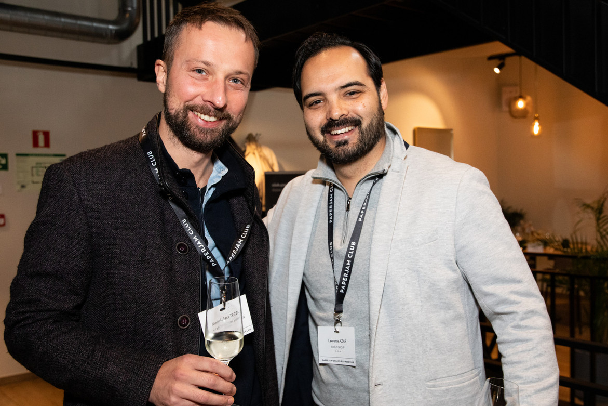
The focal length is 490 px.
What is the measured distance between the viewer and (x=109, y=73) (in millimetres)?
5699

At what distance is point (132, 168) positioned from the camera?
139cm

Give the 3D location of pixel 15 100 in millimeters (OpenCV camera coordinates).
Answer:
(-2973, -1052, 5122)

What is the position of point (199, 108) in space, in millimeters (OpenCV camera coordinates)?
(-311, -280, 1469)

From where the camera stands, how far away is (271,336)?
1622 mm

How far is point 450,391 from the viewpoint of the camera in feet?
4.78

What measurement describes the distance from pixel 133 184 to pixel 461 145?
365 inches

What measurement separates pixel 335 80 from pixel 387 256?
2.15ft

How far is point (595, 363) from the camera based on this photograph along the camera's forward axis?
165 inches

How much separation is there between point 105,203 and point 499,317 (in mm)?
1163

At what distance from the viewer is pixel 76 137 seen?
17.9 feet

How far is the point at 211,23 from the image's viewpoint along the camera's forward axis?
4.90 ft

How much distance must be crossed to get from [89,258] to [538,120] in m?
9.14

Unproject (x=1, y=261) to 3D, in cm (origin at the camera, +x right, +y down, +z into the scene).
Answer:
(-311, 60, 507)

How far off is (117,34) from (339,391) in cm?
501

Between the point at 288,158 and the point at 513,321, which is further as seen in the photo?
the point at 288,158

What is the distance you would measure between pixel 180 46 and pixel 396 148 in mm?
768

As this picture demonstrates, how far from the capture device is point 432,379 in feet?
4.76

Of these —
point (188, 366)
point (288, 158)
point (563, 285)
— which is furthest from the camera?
point (288, 158)

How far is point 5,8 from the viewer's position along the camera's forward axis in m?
4.62

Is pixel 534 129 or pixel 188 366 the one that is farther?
pixel 534 129

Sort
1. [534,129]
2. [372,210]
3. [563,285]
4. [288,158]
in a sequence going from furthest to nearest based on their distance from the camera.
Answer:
[534,129] → [288,158] → [563,285] → [372,210]

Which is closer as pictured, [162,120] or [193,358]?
[193,358]
